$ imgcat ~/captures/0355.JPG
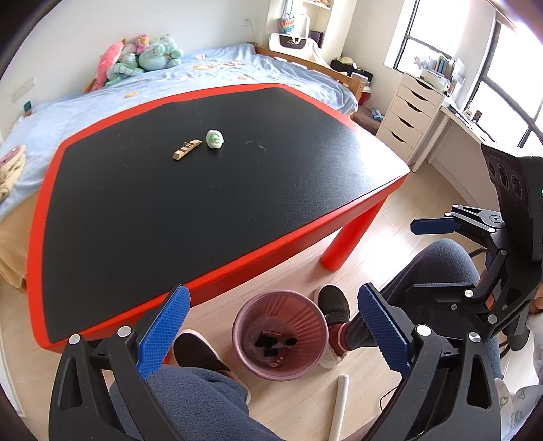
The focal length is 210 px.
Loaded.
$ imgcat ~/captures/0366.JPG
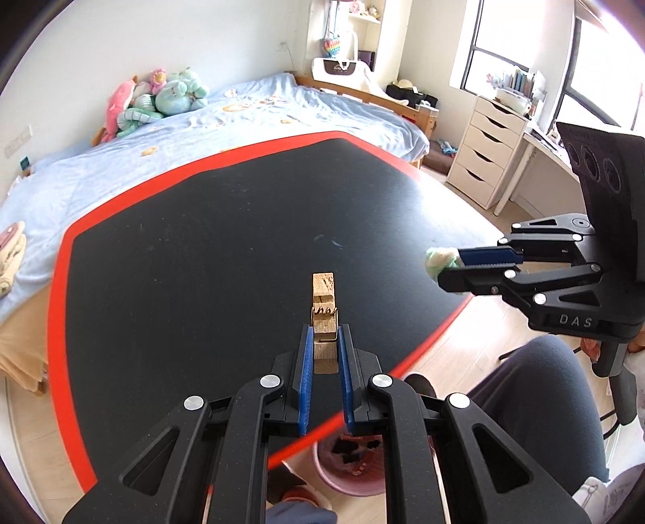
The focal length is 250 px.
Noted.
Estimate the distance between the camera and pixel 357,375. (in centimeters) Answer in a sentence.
It's about 8.4 cm away.
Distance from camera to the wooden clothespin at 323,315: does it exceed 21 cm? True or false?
false
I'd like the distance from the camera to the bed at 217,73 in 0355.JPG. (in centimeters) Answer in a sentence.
I'd estimate 81.5 cm.
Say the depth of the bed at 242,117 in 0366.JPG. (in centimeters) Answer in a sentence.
The depth is 83.4 cm.
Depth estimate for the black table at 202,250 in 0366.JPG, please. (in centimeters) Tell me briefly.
28.6 cm or so.
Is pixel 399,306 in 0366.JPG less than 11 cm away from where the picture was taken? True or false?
false
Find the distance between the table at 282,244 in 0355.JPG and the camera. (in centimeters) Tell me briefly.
Around 22.5 cm.
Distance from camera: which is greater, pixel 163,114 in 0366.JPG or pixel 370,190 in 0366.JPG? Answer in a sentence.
Pixel 163,114 in 0366.JPG is further away.
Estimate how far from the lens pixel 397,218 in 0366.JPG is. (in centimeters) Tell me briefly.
About 36.3 cm from the camera.
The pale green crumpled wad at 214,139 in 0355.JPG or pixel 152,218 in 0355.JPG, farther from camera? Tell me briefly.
Looks like the pale green crumpled wad at 214,139 in 0355.JPG.
